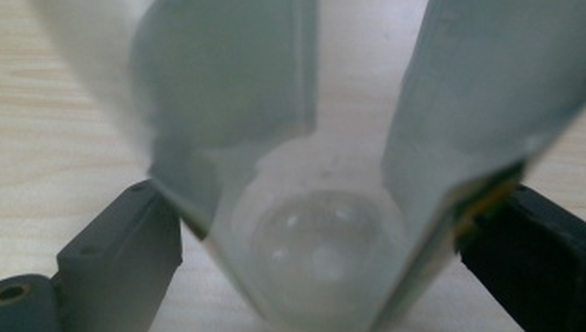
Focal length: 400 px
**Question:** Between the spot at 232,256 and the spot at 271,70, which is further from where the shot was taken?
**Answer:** the spot at 271,70

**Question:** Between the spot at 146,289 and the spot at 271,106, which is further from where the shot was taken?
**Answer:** the spot at 271,106

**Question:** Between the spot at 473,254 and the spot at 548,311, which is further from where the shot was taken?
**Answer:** the spot at 473,254

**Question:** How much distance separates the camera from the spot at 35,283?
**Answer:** 2.5 inches

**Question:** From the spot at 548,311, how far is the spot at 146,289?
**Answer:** 3.0 inches

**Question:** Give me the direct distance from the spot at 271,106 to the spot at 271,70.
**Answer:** 0.9 inches

